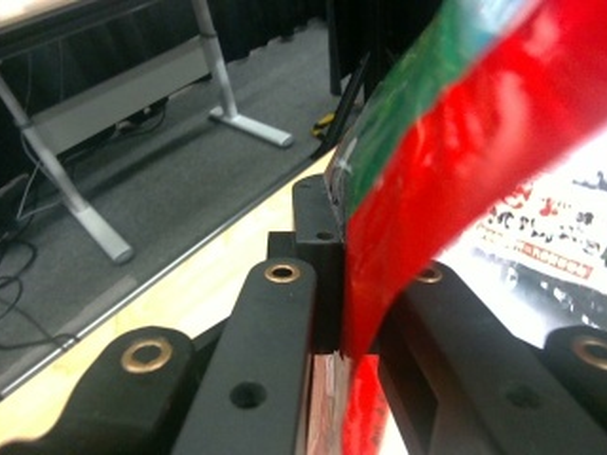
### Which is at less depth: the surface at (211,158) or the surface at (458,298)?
The surface at (458,298).

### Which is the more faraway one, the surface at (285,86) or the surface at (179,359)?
The surface at (285,86).

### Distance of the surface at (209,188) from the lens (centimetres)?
155.9 cm.

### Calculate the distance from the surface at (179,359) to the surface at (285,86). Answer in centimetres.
217.5 cm.

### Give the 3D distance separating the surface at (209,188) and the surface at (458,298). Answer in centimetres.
154.4 cm.

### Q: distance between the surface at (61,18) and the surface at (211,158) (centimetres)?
83.7 cm.

